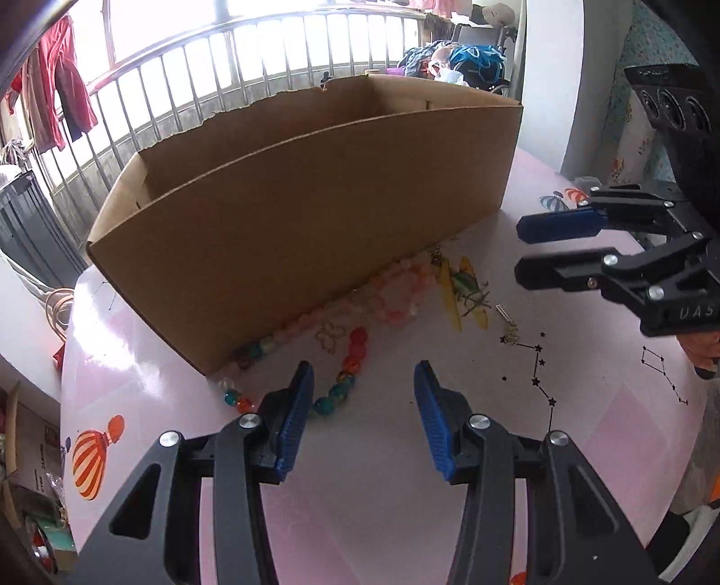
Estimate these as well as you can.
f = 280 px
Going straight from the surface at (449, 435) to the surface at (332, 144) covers 12.4 centimeters.
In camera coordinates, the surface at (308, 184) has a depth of 12.0 centimeters.
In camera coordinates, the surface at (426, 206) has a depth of 19.1 centimeters.
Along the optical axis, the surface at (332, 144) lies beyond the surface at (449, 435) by 3.8 centimeters.
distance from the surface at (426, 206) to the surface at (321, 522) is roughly 21.9 centimeters
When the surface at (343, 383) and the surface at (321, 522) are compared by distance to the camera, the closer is the surface at (321, 522).
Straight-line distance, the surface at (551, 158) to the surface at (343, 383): 128.4 centimeters.
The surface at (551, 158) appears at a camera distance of 86.0 centimeters.
